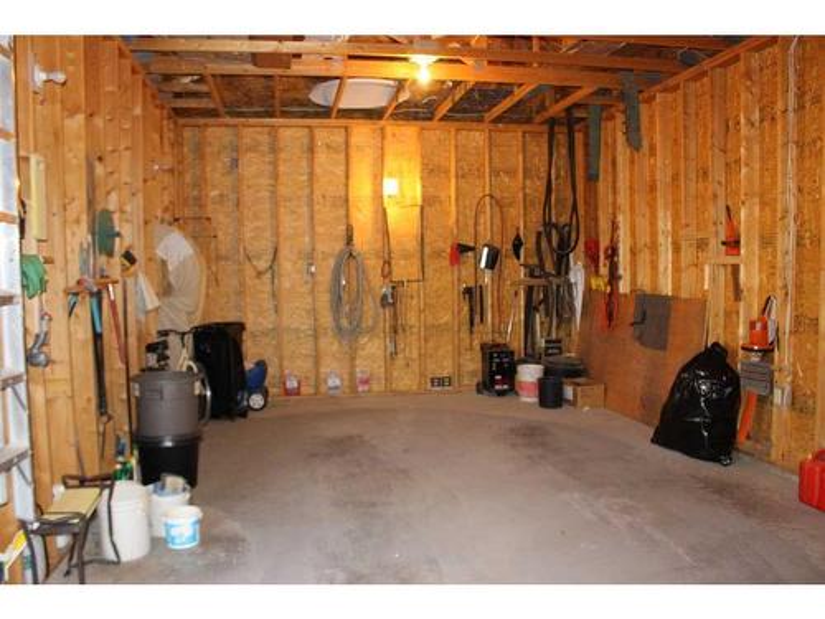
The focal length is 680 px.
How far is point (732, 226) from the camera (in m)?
5.28
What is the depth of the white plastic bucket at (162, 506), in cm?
352.5
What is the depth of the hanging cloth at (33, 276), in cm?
304.9
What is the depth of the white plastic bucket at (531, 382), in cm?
705.1
